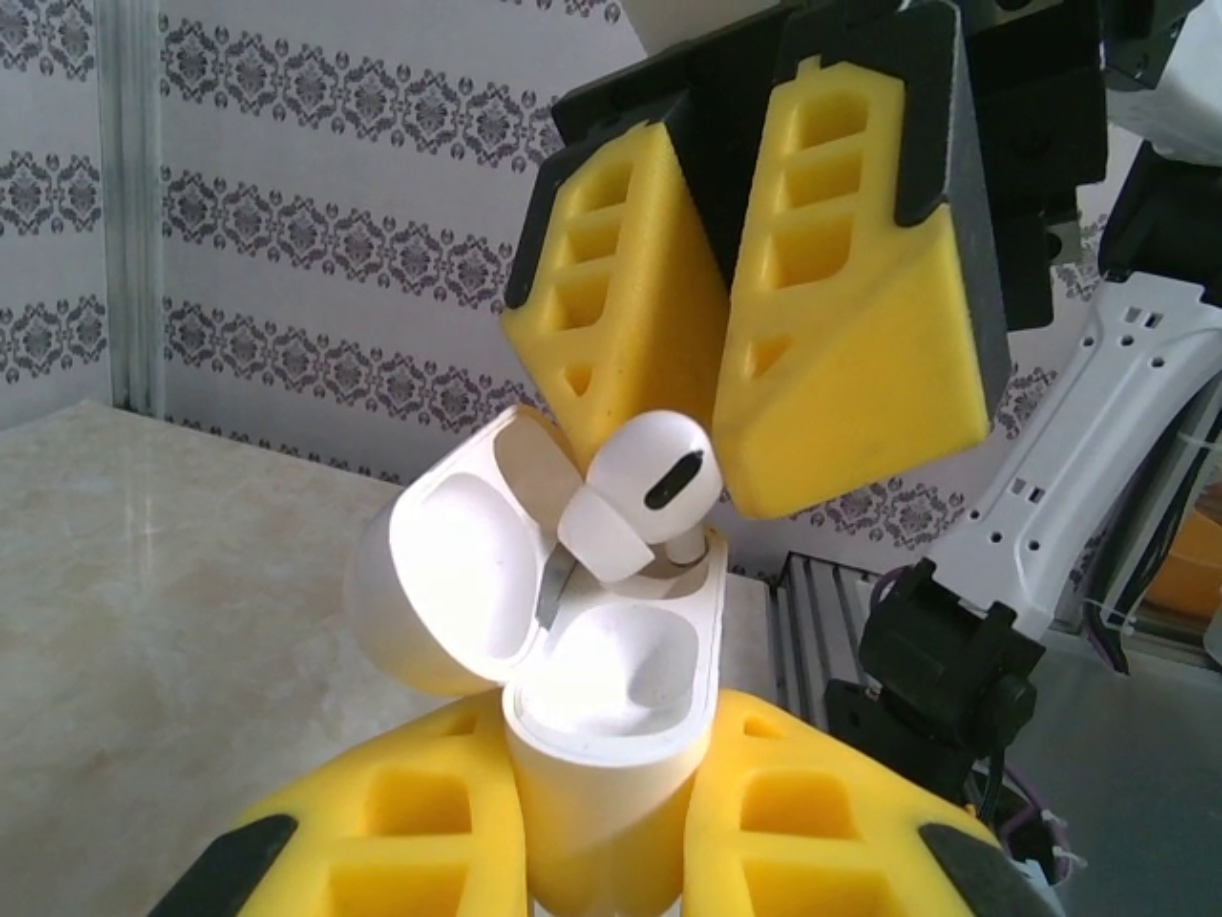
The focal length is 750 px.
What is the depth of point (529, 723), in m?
0.072
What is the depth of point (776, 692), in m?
0.557
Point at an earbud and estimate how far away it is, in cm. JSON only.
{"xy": [652, 488], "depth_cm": 8.8}
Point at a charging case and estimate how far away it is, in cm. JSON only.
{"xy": [608, 698], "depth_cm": 8.0}
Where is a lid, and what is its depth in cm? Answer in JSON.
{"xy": [447, 568], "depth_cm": 7.6}
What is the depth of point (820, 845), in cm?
6.0
